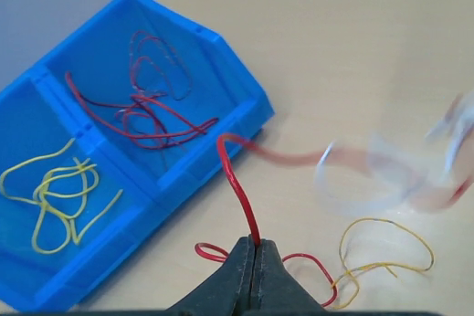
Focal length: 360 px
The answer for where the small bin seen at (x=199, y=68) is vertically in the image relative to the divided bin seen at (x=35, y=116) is up.
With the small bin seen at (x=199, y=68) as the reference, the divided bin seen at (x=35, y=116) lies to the left in the picture.
